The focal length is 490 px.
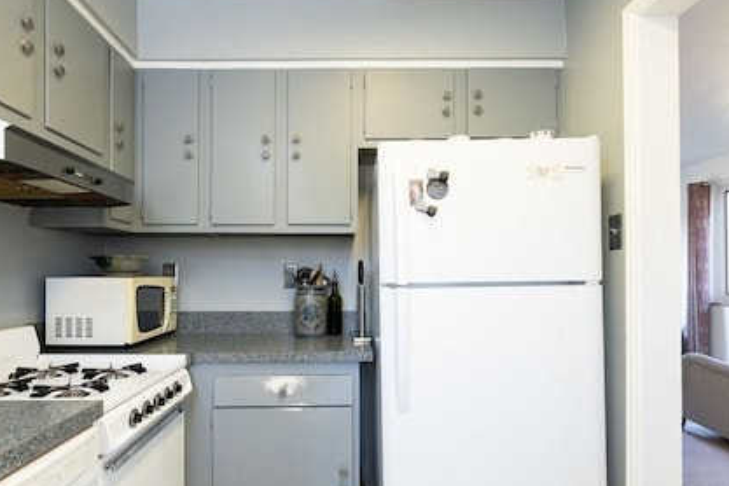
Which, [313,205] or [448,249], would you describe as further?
[313,205]

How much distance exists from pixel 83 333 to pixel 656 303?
213cm

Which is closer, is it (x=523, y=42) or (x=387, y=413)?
(x=387, y=413)

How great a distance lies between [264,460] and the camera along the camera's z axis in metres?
1.84

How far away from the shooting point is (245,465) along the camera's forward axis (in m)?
1.83

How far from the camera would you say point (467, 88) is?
2354mm

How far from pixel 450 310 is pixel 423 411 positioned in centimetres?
36

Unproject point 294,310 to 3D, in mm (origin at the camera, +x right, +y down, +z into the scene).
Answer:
(-366, 352, 2467)

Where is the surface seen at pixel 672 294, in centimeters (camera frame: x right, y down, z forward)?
(102, 18, 169)

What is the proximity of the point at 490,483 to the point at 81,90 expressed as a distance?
6.61 feet

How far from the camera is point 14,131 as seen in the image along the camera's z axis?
4.14ft

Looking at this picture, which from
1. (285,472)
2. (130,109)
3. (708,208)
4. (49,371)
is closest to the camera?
(49,371)

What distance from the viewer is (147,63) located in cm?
226

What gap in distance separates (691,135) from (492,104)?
359 centimetres

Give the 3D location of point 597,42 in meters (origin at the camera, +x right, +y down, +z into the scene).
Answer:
(0.90, -0.77, 2.05)

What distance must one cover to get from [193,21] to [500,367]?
2003 millimetres

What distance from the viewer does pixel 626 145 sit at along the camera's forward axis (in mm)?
1763

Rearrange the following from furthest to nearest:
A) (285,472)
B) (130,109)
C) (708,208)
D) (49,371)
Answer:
(708,208) → (130,109) → (285,472) → (49,371)

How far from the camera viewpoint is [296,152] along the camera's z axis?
7.46 ft

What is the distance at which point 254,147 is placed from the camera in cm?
227

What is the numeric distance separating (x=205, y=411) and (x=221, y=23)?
5.66ft

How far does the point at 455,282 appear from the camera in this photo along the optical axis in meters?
1.70

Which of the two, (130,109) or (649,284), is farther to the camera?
(130,109)
